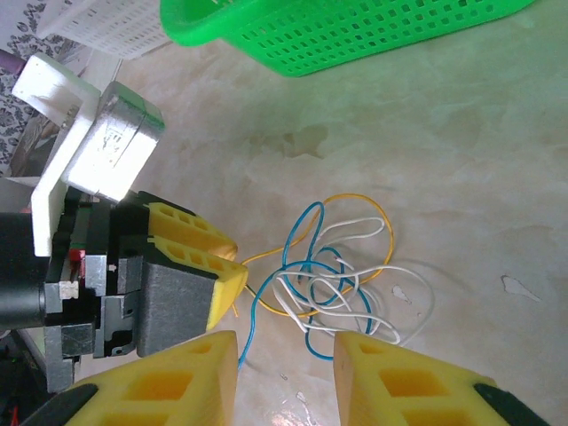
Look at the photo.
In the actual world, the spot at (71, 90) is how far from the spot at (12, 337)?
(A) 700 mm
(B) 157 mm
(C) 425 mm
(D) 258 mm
C
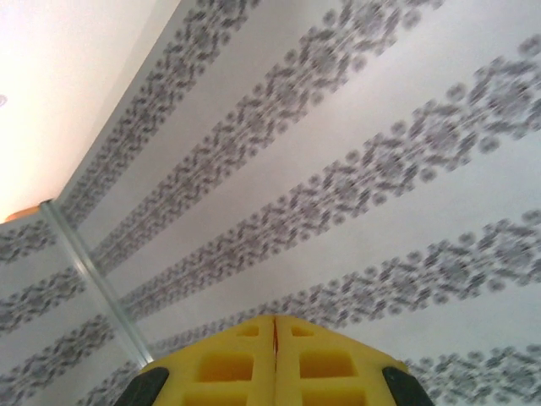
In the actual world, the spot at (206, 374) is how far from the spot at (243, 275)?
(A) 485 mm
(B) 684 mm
A
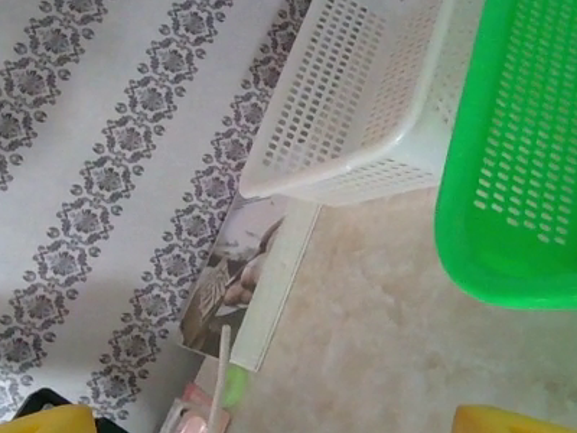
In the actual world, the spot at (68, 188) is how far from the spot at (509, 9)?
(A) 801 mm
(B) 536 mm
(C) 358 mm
B
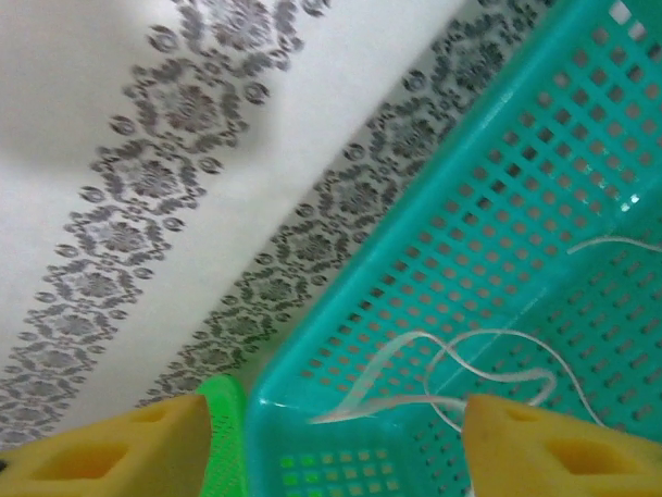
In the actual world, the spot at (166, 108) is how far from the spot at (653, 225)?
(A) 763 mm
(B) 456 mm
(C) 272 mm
C
